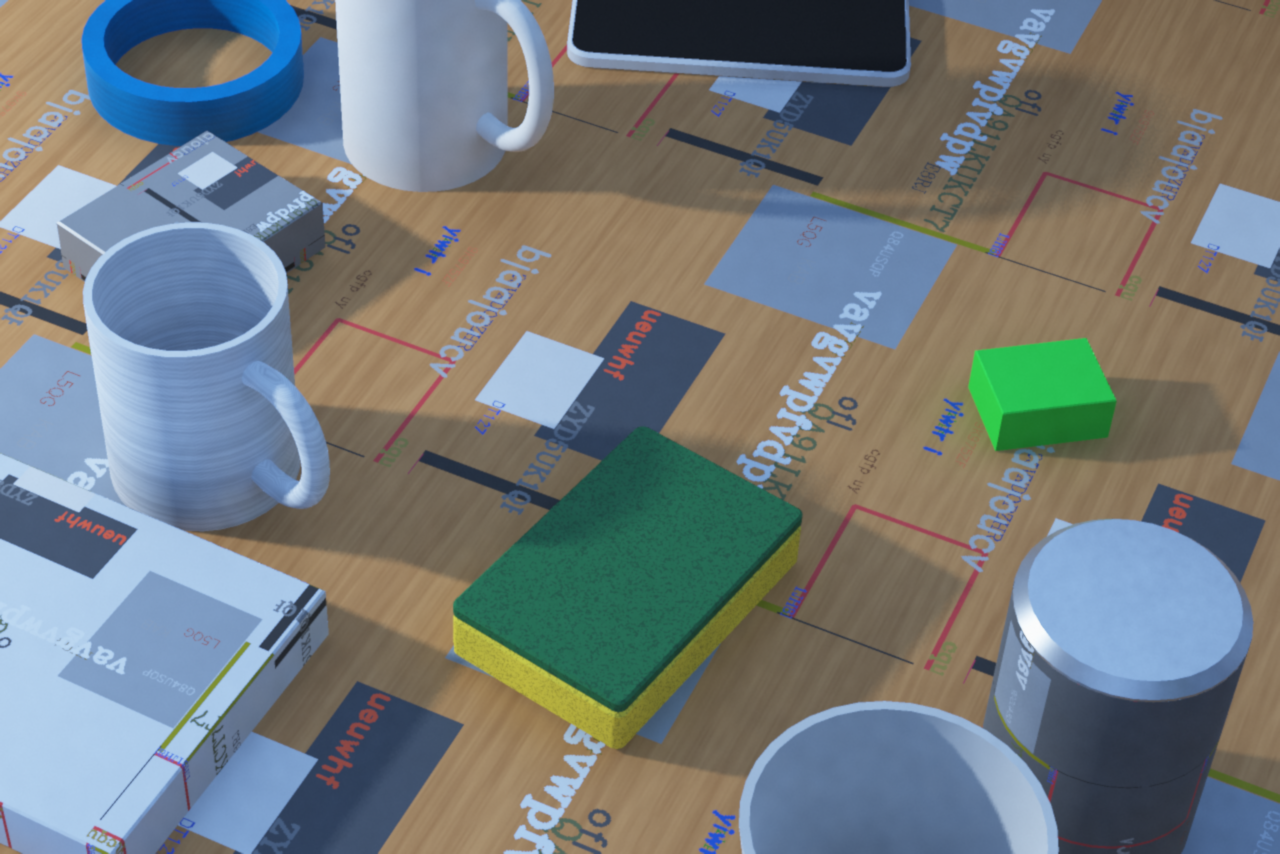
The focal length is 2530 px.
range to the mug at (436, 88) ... 1037 mm
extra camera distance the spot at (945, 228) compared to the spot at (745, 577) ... 179 mm
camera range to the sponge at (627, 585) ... 886 mm
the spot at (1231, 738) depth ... 883 mm
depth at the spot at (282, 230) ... 1017 mm
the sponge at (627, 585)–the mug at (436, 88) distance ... 258 mm
